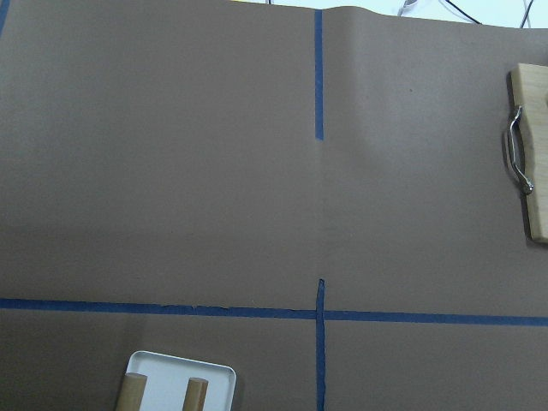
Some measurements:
In terms of distance to the camera, which is greater: the surface at (141, 299) or the surface at (203, 396)? Answer: That would be the surface at (141, 299).
How far off is the surface at (39, 278) from whoever took this picture? Answer: It's 41 centimeters away.
Verify: the surface at (417, 69) has smaller depth from the camera than the surface at (291, 271). Answer: No.
What's the z-distance of the surface at (201, 214) from the camera? Answer: Estimated at 45 centimeters.
Camera-to-surface at (479, 346) range? Answer: 43 centimeters from the camera.
What is the true 3D distance from the surface at (141, 299) to the surface at (39, 278)? Answer: Looks like 11 centimeters.
